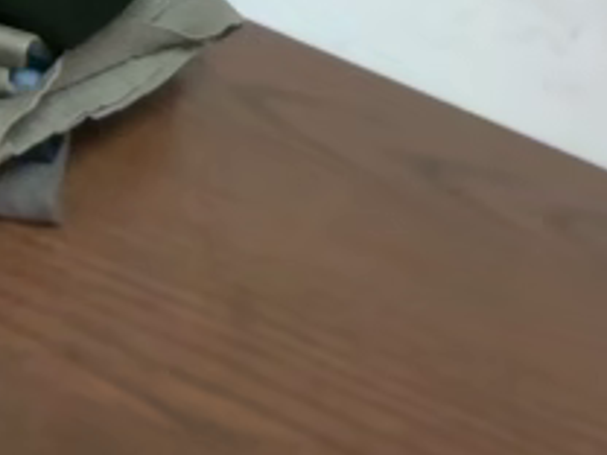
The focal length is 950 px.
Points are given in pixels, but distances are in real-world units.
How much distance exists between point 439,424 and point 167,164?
0.16 metres

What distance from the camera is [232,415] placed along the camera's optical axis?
33.6cm

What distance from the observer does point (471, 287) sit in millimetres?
471

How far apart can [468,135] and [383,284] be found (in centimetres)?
20.1

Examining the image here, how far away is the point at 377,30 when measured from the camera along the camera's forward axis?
1.969 ft

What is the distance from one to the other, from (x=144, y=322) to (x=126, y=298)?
0.039ft

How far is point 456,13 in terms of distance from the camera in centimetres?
59.5

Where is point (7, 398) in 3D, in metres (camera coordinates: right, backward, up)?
(-0.093, -0.298, -0.053)

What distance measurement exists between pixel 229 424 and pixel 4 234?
10.9cm

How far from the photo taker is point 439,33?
23.73 inches

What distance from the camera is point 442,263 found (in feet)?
1.56

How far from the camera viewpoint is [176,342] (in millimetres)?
351

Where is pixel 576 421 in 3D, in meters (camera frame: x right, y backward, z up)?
(0.119, -0.426, -0.084)

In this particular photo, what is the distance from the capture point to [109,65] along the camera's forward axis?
1.256 feet

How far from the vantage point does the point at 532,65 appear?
61.7 centimetres

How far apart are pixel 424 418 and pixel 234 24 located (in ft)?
0.66

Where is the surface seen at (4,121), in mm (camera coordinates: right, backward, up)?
(-98, -306, 35)

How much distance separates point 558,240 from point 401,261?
136mm
